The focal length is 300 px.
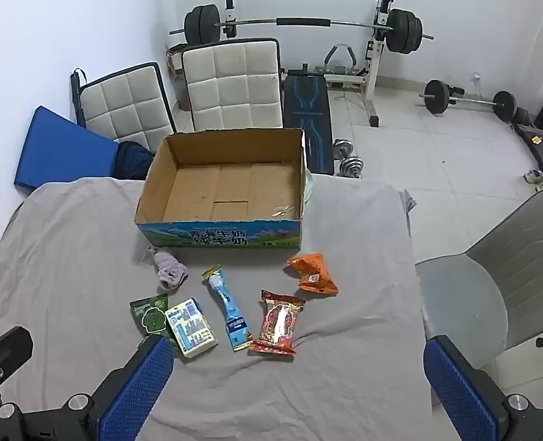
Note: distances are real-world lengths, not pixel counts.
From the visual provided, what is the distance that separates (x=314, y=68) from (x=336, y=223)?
186.8 centimetres

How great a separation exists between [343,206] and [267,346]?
34.9cm

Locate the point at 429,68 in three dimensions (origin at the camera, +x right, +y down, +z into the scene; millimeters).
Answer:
(1239, -1288, 1993)

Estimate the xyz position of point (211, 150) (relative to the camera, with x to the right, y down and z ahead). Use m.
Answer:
(-0.147, -0.171, 0.708)

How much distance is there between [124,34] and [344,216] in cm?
149.8

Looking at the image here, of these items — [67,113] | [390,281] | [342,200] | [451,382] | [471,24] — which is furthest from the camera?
[471,24]

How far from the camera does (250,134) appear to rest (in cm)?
66.6

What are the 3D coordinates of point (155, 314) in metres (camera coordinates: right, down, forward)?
(-0.220, 0.171, 0.516)

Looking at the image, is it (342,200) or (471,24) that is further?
(471,24)

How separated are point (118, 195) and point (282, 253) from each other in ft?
1.52

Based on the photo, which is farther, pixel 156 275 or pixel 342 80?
pixel 342 80

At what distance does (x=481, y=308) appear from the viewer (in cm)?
75.7

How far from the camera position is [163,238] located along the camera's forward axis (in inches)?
23.22

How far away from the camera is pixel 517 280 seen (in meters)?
0.70

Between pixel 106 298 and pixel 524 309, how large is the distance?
115.8 centimetres

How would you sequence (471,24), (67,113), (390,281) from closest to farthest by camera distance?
(390,281) < (67,113) < (471,24)

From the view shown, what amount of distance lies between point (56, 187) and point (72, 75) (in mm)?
542

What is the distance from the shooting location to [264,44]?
1.01 meters

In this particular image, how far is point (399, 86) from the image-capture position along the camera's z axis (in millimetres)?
2193

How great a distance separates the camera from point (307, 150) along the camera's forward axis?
160.6 centimetres

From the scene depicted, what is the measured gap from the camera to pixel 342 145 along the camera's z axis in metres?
1.65

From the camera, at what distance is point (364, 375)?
1.489 ft

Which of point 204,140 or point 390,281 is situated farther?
point 204,140
